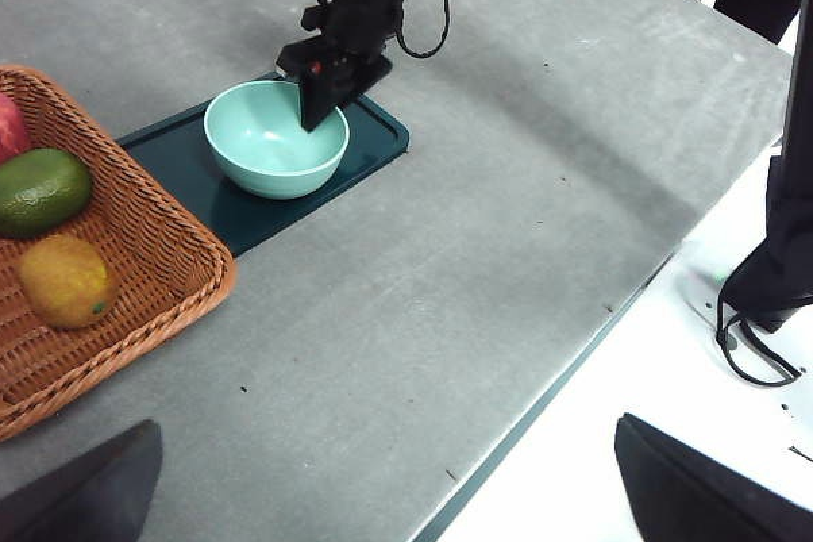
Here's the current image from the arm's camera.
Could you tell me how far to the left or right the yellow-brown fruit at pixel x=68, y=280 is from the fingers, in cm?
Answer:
Probably 21.0 cm left.
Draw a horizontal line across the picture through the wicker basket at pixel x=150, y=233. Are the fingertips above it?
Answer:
No.
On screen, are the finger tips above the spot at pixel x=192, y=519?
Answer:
Yes.
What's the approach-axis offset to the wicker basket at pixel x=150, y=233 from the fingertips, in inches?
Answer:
The wicker basket at pixel x=150, y=233 is 13.1 in ahead.
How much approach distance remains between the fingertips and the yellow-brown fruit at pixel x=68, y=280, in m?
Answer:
0.270 m ahead.
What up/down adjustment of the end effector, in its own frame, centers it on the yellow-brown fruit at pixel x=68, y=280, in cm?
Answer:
It's 6.6 cm down.
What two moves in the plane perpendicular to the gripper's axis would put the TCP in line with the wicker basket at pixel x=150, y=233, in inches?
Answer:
Shift 7.0 in left and 2.0 in down.
